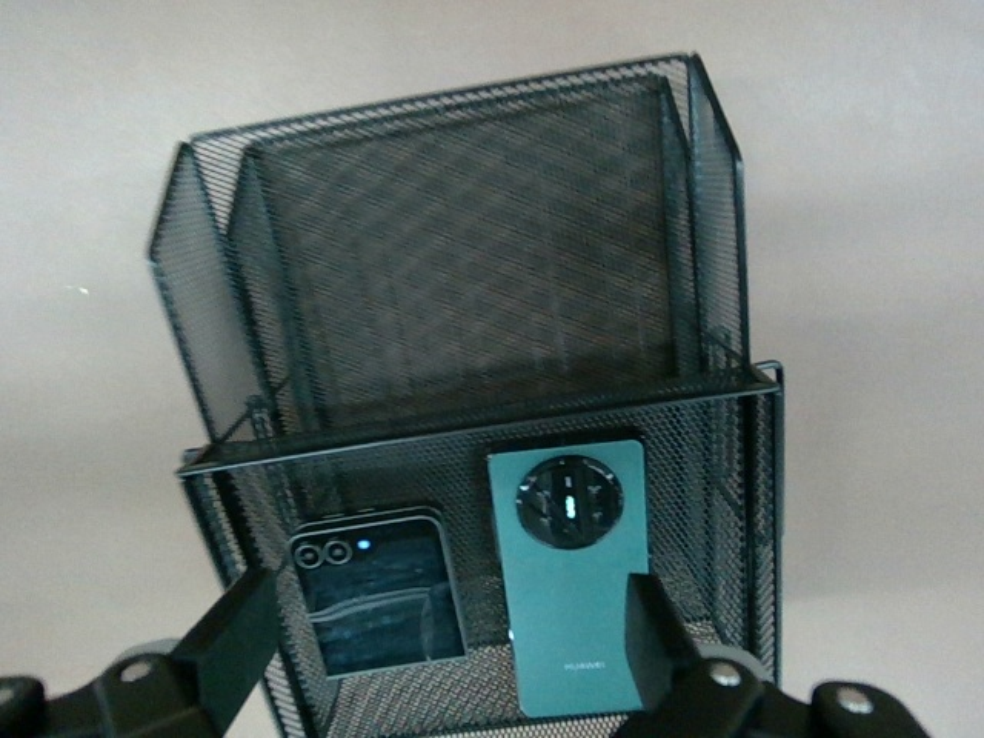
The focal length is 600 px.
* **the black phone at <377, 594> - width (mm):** 69
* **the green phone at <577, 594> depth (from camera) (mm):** 280
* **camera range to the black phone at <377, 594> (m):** 0.278
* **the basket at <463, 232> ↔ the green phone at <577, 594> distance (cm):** 21.3
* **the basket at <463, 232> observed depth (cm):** 36.0
